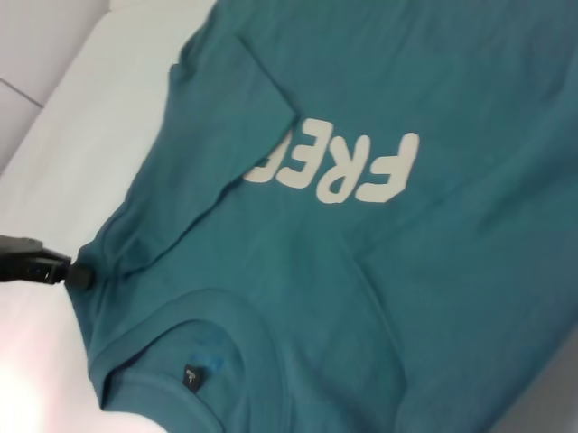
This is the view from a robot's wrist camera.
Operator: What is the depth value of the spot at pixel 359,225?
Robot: About 33.8 cm
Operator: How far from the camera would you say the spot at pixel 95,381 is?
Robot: About 41.9 cm
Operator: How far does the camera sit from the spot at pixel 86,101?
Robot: About 73.4 cm
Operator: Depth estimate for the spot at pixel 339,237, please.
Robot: About 34.4 cm
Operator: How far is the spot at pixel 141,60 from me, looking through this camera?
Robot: About 68.5 cm
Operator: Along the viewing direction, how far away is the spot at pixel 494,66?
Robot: About 33.0 cm
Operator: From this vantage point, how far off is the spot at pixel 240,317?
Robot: About 36.4 cm
